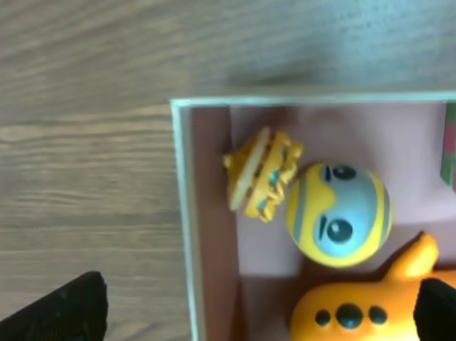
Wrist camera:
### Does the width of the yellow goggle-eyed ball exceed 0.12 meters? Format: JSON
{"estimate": false}

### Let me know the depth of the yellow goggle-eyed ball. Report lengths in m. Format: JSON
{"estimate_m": 0.178}

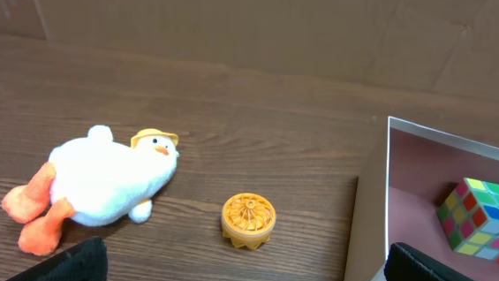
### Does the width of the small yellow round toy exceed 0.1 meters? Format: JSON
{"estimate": false}

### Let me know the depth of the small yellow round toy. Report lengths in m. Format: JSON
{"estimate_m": 0.276}

